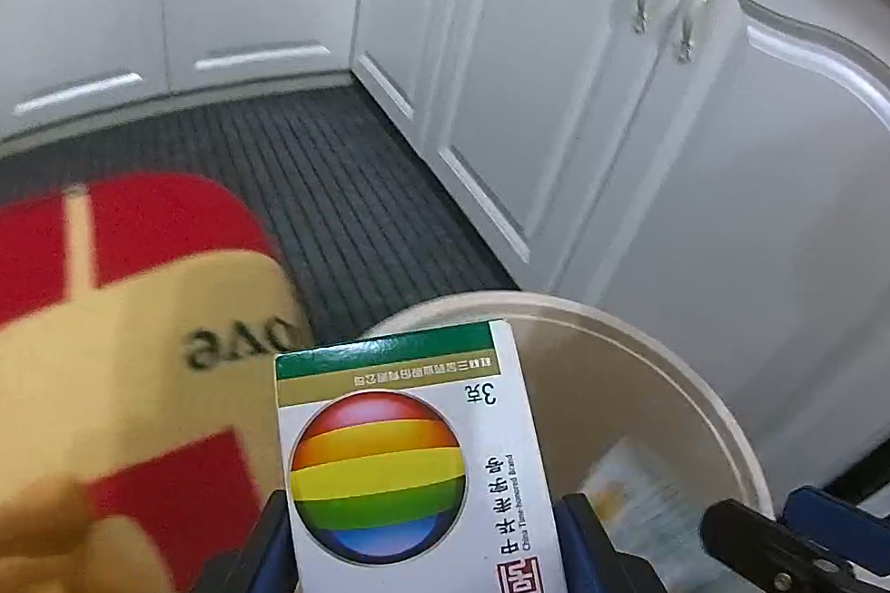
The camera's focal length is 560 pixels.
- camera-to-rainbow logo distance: 10 centimeters.
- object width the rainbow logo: 3 centimeters.
